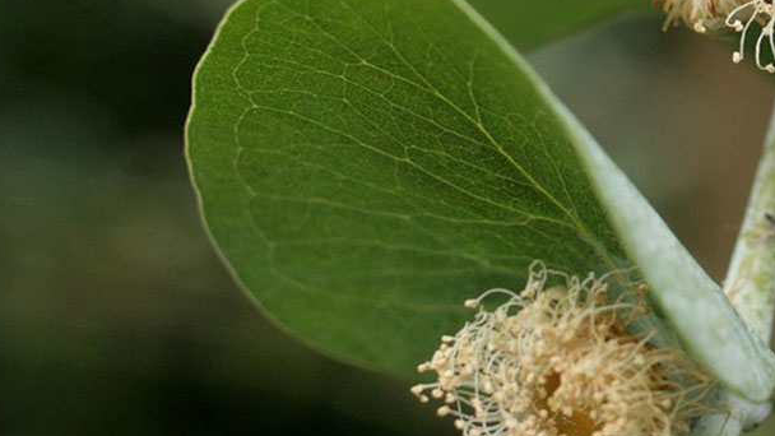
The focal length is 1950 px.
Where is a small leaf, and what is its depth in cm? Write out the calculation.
Location: (412, 176)
Endpoints: (198, 69), (774, 360)
Apparent span = √((774 − 198)² + (360 − 69)²) = 645 px
Actual span ≈ 4.0 cm
Depth = focal length × actual span ÷ apparent span = 1950 × 4.0 ÷ 645 = 12.1 cm
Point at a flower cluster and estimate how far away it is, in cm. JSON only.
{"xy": [571, 414], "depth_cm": 12.3}
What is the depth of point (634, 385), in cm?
12.0
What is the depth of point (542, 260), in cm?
12.7
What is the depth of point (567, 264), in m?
0.126
